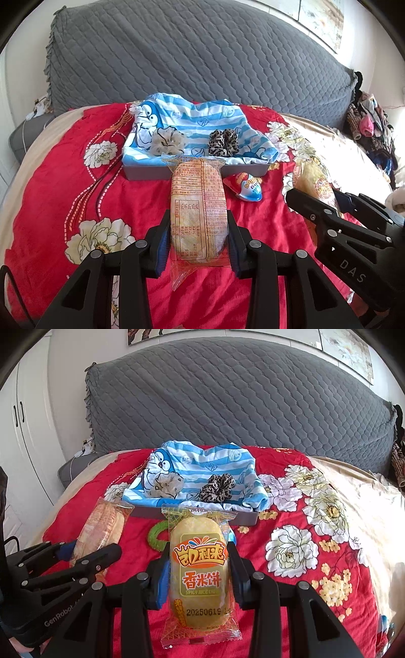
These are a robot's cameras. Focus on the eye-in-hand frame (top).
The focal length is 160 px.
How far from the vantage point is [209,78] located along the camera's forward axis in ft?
1.985

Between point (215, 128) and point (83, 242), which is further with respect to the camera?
point (215, 128)

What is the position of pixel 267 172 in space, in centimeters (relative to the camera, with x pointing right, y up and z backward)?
(15.4, 0.1, -33.7)

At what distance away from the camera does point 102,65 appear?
447mm

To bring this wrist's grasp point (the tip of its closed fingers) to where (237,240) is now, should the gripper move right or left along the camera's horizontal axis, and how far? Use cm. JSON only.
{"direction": "right", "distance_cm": 2.1}

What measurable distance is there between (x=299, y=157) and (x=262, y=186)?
19.3 cm

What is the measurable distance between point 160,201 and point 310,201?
0.233 metres

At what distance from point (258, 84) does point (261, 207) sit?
2.167 feet

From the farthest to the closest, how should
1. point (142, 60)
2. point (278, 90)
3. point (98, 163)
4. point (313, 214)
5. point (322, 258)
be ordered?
point (278, 90) → point (142, 60) → point (98, 163) → point (313, 214) → point (322, 258)

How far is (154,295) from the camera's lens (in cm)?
15.5

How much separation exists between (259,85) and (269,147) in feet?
1.783

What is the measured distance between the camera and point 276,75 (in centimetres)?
63.3

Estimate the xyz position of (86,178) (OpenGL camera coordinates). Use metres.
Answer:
(-0.236, -0.010, -0.261)

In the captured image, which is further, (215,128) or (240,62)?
(240,62)

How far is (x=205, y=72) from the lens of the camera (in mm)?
582

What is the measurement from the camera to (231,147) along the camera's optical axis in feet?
1.162

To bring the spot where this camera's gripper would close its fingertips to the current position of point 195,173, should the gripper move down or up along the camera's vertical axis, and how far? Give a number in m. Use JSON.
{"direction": "up", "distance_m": 0.034}

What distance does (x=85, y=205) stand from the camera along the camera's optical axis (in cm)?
22.5

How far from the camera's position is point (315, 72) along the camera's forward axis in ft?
2.043

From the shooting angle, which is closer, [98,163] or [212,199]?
[212,199]

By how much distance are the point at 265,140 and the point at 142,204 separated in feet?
0.936

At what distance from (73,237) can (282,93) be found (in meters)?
1.006

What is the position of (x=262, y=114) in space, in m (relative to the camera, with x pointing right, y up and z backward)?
(0.247, 0.237, -0.558)

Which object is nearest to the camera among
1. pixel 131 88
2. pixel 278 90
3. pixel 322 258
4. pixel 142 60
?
pixel 322 258

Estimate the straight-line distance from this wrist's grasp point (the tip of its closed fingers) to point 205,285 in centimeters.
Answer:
12.5

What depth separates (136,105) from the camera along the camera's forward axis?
51.2 centimetres

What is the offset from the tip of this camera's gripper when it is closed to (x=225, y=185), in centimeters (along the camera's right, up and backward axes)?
(5.0, 1.0, -17.6)
